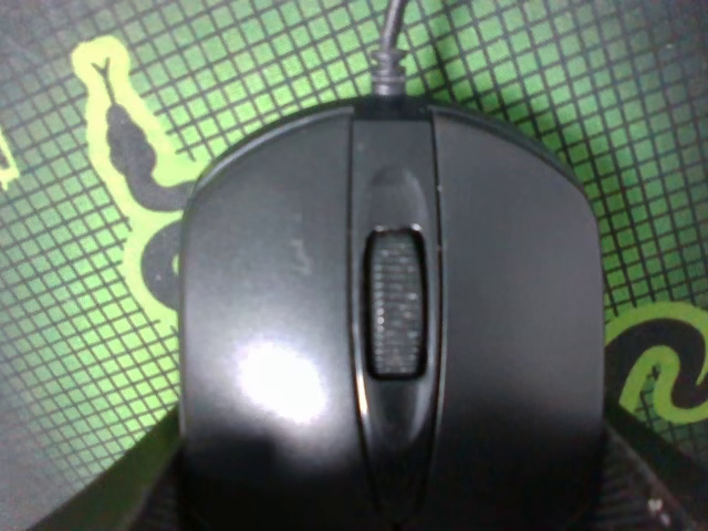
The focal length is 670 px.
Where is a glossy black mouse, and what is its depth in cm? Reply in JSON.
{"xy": [392, 273], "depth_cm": 9.1}
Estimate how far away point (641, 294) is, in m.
0.13
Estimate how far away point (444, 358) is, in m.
0.09
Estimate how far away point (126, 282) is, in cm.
13.3
